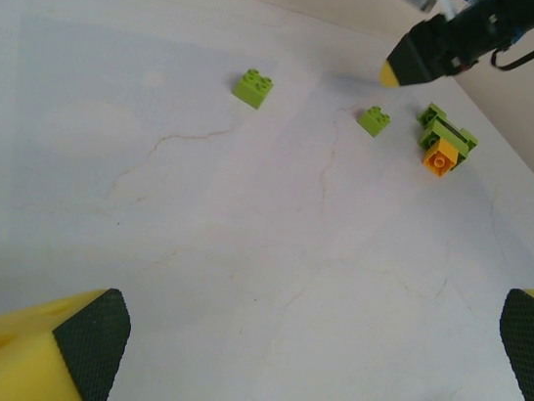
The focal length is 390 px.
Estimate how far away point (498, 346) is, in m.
0.361
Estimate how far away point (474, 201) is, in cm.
53.4
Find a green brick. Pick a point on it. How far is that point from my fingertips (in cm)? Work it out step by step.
Where the fingertips would meet: at (313, 308), depth ≈ 9.4 cm
Green brick: at (253, 87), depth ≈ 39.9 cm
Forward = object depth - fingertip depth = 39.9 - 9.4 = 30.5 cm
Right of the fingertips ≈ -5.7 cm
Down from the fingertips ≈ -11.6 cm
Total distance = sqrt(forward^2 + right^2 + down^2) = sqrt(30.5^2 + (-5.7)^2 + (-11.6)^2) = 33.1 cm
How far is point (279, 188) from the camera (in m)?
0.350
